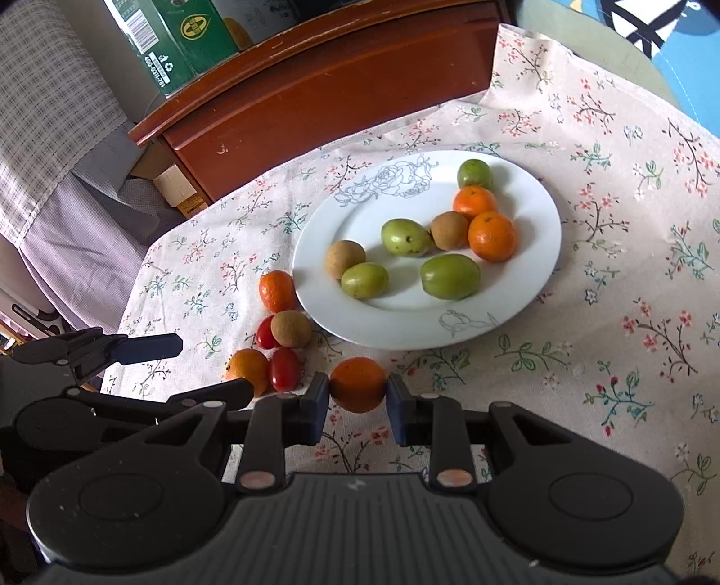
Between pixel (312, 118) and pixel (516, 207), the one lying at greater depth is pixel (312, 118).
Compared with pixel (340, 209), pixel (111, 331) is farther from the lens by 11.2 in.
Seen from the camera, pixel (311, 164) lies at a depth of 14.9 in.
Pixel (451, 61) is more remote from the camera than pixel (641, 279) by 5.6 in.
